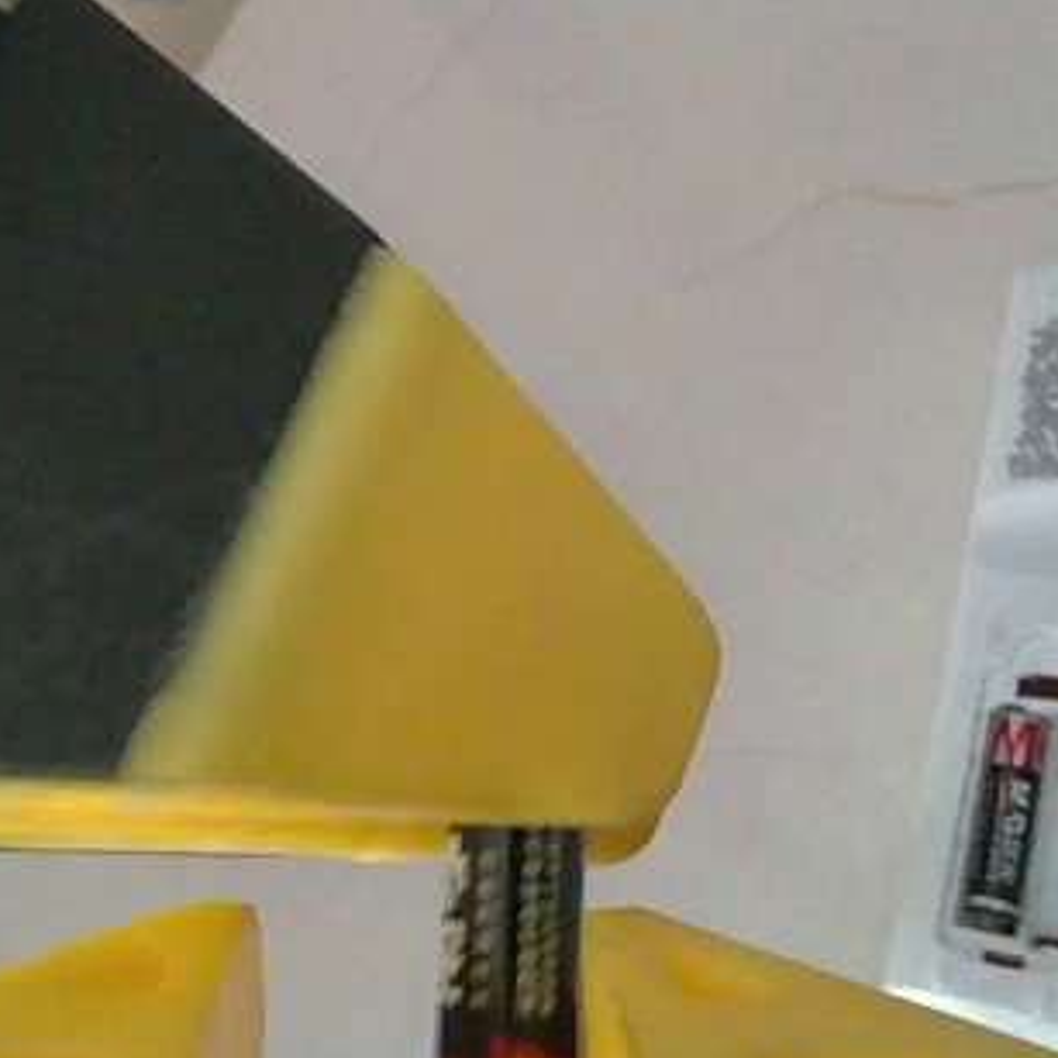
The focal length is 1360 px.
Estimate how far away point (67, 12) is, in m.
0.090
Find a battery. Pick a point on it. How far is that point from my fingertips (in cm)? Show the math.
Where the fingertips would meet: pixel (419, 970), depth: about 9.4 cm
Battery: pixel (1014, 735), depth: about 27.8 cm
Ahead = object depth - fingertip depth = 27.8 - 9.4 = 18.4 cm
Right of the fingertips: about 12.6 cm
Down from the fingertips: about 1.8 cm
Total distance = sqrt(ahead^2 + right^2 + down^2) = sqrt(18.4^2 + 12.6^2 + 1.8^2) = 22.4 cm
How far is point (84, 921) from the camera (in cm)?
47.2
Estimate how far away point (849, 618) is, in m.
0.334
